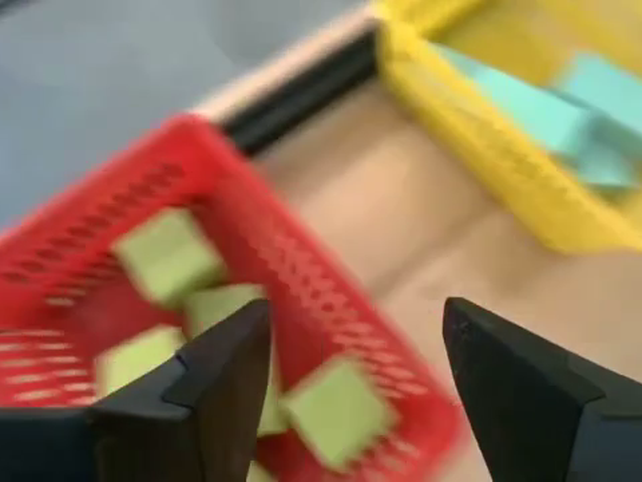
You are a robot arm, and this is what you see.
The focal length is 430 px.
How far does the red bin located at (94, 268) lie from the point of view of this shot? Around 188 millimeters
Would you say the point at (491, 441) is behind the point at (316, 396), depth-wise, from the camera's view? No
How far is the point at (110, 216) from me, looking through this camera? Around 173 millimeters
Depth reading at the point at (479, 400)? Around 87 millimeters
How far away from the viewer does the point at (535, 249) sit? Around 213 millimeters
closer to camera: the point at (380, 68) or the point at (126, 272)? The point at (126, 272)
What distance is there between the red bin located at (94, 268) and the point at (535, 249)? Around 207 millimeters
